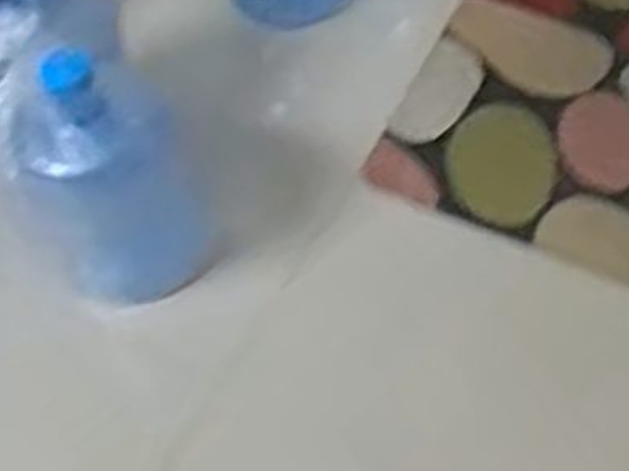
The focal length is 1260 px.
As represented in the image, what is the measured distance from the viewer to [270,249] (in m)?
1.711

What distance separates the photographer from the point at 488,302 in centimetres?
170.8

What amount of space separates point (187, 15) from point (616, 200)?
0.686 metres

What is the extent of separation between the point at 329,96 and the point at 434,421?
568 millimetres

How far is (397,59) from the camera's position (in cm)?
203.9

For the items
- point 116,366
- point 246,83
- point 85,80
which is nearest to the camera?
point 85,80

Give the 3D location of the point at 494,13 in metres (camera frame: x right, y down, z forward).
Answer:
(0.269, -0.331, 1.859)

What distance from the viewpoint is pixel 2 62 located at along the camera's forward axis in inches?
61.47

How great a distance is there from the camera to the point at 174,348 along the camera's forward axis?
167.4cm

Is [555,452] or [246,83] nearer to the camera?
[555,452]

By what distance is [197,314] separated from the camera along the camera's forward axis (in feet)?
5.510

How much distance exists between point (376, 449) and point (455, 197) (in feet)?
1.213

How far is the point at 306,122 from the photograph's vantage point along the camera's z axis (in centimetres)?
202.2

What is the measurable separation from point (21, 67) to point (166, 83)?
0.366 meters

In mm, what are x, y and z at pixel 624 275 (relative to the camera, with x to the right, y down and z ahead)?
(411, 53, 1642)

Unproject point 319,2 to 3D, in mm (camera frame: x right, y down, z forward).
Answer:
(8, -355, 1928)

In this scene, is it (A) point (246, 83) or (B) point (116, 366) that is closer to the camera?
(B) point (116, 366)

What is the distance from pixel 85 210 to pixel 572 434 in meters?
0.704

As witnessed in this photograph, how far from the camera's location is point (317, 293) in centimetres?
171.4

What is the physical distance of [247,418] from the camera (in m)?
1.681

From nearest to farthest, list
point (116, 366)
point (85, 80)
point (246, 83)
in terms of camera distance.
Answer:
point (85, 80) → point (116, 366) → point (246, 83)

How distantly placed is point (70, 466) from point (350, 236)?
458 millimetres

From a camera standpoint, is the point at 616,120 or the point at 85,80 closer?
the point at 85,80
